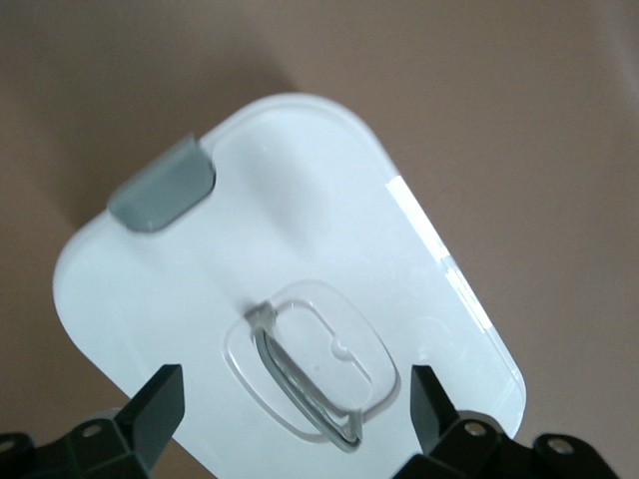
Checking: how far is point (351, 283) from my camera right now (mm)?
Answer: 271 mm.
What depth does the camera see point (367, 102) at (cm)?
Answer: 36.2 cm.
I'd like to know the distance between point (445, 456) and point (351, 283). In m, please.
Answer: 0.180 m.
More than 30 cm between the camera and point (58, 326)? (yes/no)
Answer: Yes.
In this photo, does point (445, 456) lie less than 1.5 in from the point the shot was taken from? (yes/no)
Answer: No.
